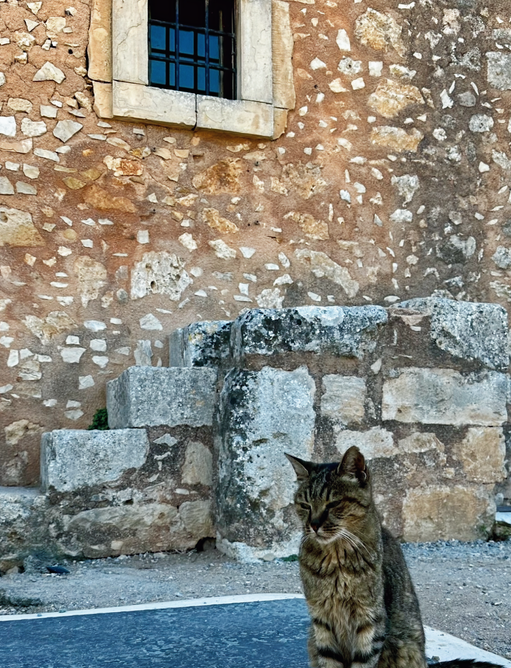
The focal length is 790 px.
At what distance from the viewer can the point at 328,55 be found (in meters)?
5.65

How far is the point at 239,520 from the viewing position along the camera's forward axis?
4128 millimetres

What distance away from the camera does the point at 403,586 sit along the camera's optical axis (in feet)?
6.83

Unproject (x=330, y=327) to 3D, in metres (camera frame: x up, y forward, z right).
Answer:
(0.04, 4.29, 0.41)

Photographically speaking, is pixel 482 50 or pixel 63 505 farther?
pixel 482 50

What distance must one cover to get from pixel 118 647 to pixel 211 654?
0.99 feet

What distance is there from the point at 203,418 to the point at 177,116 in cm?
205

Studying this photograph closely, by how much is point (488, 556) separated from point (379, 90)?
3.34 metres

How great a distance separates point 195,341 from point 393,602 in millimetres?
2756

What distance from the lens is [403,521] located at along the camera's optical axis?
4400mm

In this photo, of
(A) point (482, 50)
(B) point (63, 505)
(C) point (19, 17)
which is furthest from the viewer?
(A) point (482, 50)

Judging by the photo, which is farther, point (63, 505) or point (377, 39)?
point (377, 39)

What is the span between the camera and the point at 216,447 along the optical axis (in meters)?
4.37

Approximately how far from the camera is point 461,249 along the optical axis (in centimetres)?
582

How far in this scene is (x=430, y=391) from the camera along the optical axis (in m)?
4.47

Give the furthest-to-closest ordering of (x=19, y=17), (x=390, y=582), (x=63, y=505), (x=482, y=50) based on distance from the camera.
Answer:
(x=482, y=50) > (x=19, y=17) > (x=63, y=505) > (x=390, y=582)

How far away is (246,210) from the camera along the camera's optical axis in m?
5.39

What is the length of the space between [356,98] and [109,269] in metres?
2.20

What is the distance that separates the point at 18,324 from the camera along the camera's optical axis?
4811 millimetres

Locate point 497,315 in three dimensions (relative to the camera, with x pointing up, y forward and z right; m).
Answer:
(0.11, 4.64, 1.43)

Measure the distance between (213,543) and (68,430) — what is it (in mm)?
1016

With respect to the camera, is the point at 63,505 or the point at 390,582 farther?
the point at 63,505

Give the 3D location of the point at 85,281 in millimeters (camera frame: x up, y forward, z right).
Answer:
(329, 4977, -1060)
